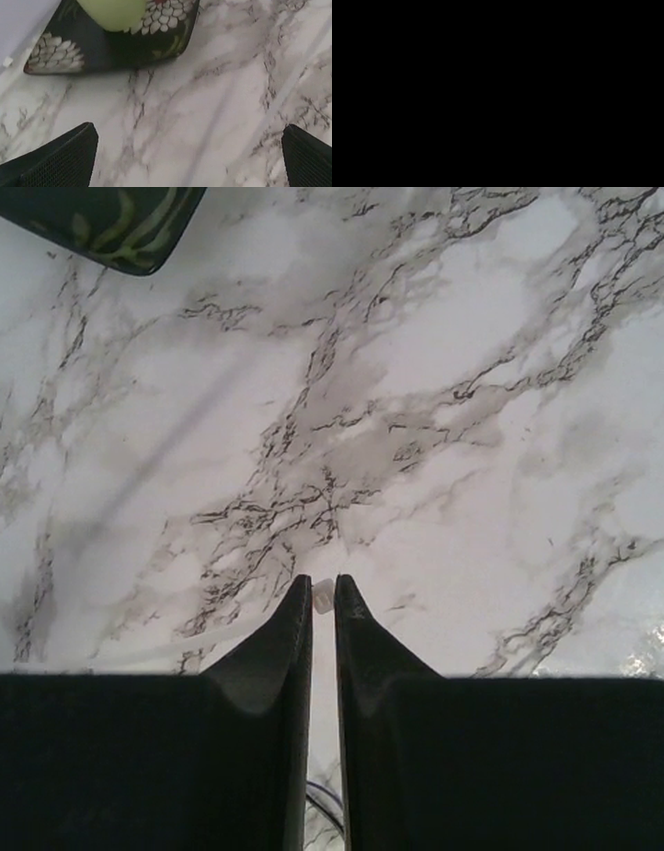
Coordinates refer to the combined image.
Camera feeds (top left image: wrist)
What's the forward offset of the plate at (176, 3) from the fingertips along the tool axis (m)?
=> 0.273
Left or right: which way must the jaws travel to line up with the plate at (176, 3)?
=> left
